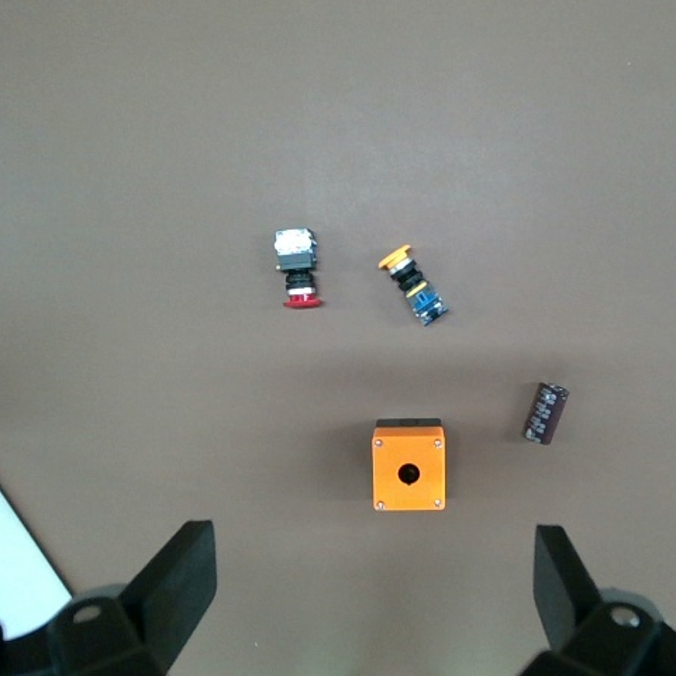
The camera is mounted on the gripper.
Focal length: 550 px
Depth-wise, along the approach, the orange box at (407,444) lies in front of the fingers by 37 centimetres.
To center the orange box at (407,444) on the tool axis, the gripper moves 1 centimetre to the right and 9 centimetres down.
